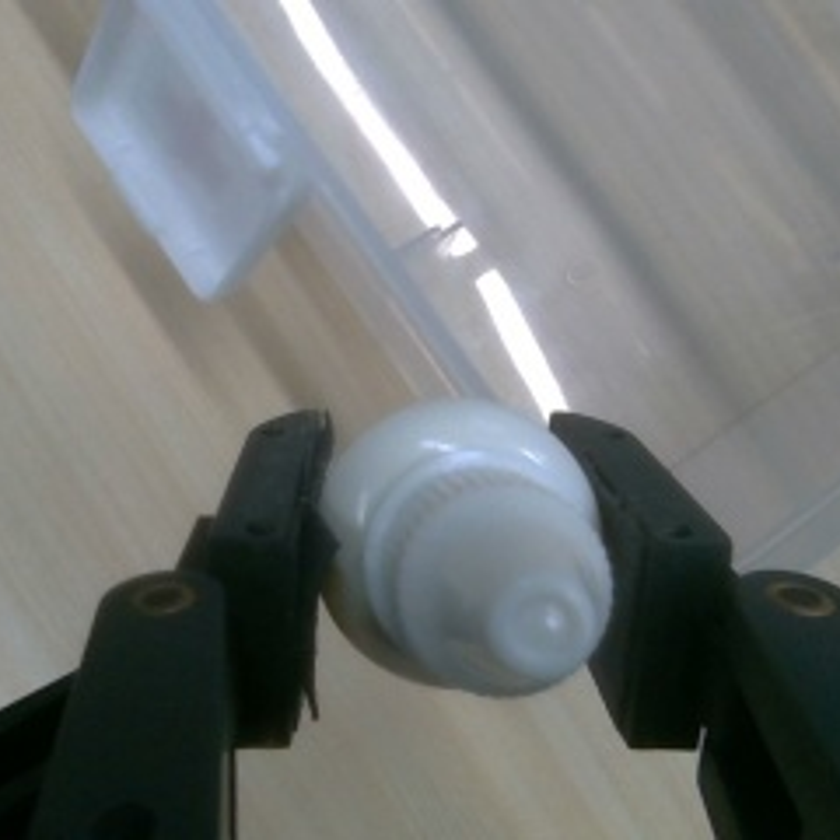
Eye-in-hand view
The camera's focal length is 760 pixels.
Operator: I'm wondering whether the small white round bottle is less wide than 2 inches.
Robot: yes
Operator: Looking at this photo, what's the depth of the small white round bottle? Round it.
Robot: ~3 inches
